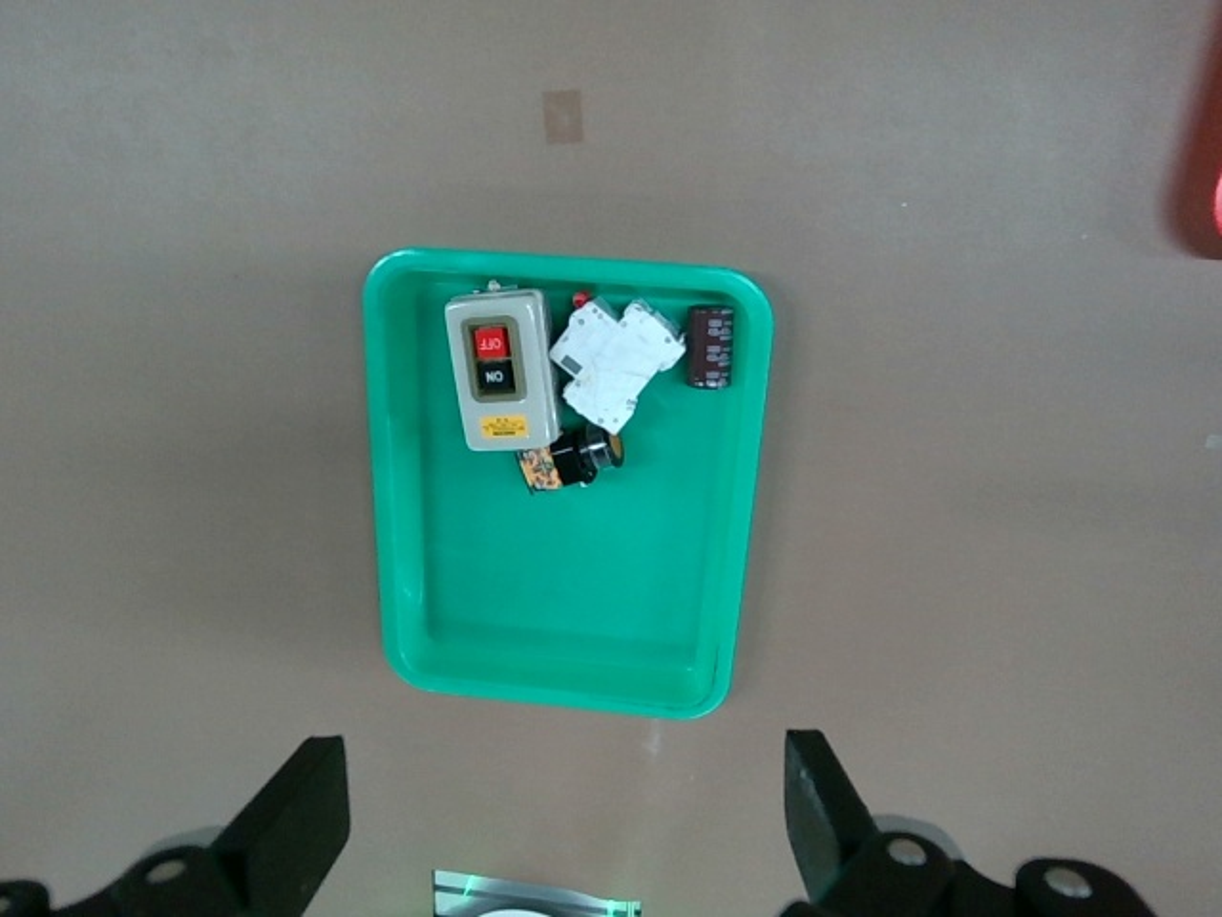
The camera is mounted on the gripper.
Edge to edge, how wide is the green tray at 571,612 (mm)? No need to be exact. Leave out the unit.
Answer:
264
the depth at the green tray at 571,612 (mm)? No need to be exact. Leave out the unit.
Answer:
571
